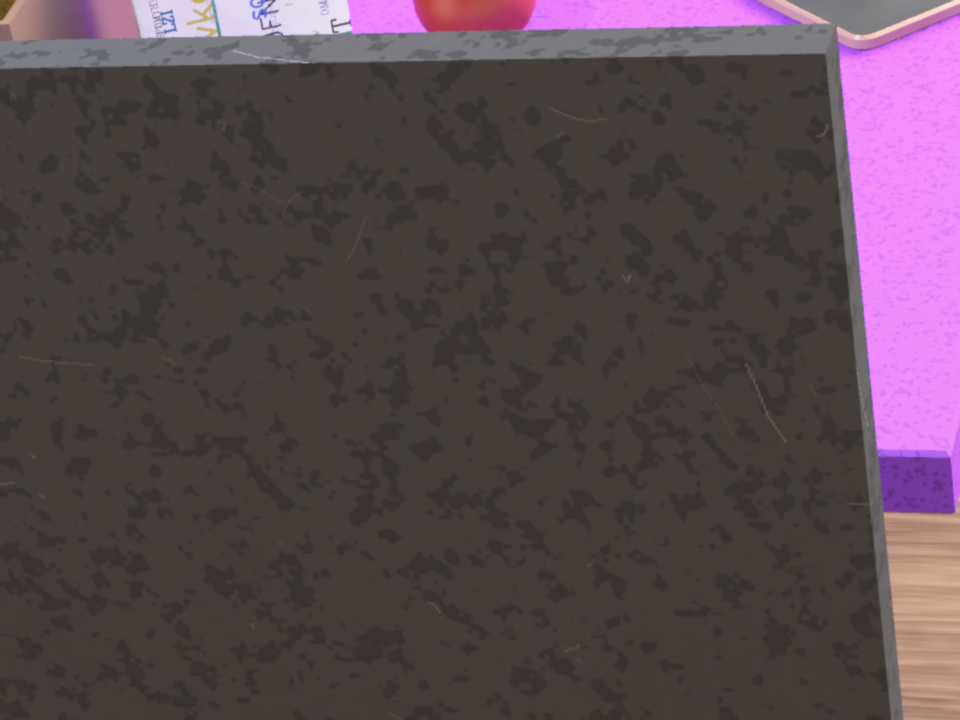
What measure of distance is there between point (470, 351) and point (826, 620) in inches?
5.77

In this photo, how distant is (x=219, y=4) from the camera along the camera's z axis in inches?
58.72

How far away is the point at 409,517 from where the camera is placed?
105.1cm

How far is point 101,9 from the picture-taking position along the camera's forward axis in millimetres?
1546

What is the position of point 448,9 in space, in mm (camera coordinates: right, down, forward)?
(-16, -175, 1578)

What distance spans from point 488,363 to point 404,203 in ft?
0.20

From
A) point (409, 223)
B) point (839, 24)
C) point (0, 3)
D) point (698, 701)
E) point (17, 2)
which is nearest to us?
point (409, 223)

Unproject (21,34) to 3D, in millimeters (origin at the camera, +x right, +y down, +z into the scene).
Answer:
(-208, -148, 1438)

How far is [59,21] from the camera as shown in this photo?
4.881 feet

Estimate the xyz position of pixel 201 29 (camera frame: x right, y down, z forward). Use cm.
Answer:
(-13.1, -15.6, 149.5)

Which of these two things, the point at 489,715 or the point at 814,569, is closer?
the point at 814,569

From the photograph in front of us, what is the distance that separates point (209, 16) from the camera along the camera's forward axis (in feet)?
4.90

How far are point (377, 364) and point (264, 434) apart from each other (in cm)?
5.2

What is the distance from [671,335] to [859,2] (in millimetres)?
627

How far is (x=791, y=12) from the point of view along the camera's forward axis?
158.6 cm

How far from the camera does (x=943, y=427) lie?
1250 millimetres

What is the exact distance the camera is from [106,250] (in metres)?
1.02

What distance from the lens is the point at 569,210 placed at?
97.2 cm

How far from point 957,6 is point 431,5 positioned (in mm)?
261

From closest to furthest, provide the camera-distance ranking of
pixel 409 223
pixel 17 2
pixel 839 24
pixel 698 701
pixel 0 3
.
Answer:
pixel 409 223 < pixel 698 701 < pixel 17 2 < pixel 839 24 < pixel 0 3

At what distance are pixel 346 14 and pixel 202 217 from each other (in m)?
0.52

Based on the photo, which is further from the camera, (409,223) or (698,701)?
(698,701)
